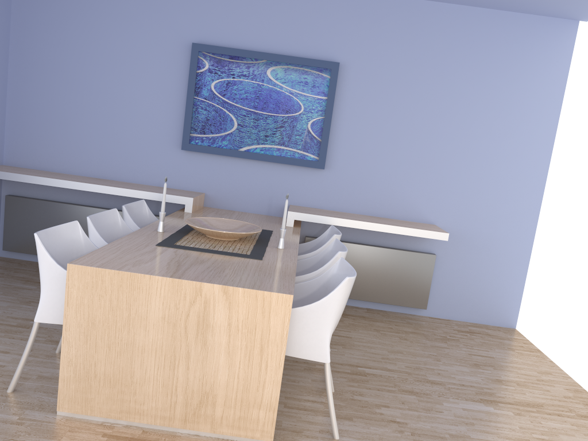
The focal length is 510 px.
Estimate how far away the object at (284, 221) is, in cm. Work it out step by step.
Edge pixels: (286, 194), (280, 249)
Real size: about 34.1 cm
Apparent size = sqrt((286 - 280)^2 + (249 - 194)^2) = 55 px
Distance from the camera = focal length * real size / apparent size = 510 * 34.1 / 55 = 316.2 cm
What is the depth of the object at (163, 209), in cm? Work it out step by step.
Edge pixels: (165, 178), (161, 232)
Real size: about 33.9 cm
Apparent size = sqrt((165 - 161)^2 + (232 - 178)^2) = 54 px
Distance from the camera = focal length * real size / apparent size = 510 * 33.9 / 54 = 320.2 cm
